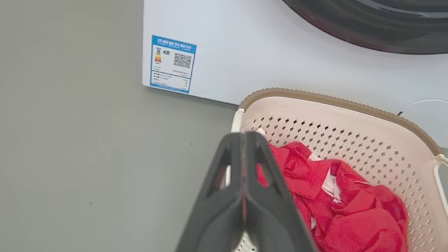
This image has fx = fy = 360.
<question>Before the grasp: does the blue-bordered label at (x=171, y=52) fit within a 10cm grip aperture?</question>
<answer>yes</answer>
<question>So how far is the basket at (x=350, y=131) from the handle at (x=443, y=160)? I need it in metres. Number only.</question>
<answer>0.129</answer>
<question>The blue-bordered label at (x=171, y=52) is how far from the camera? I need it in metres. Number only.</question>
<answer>0.530</answer>
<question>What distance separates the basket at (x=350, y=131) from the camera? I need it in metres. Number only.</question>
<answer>0.537</answer>
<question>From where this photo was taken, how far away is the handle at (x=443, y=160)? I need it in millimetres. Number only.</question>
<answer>472</answer>
